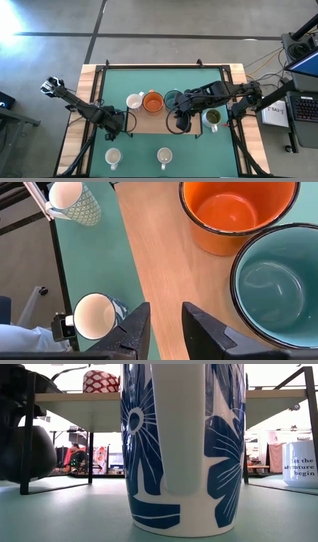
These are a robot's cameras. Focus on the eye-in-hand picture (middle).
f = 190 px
> Forward gap along the gripper's axis between gripper tips and the teal mug at (287, 287)? Answer in a sentence.
It's 12.5 cm.
> Side offset from my fingertips to the teal mug at (287, 287)? Tell me briefly.
15.9 cm to the right, roughly.
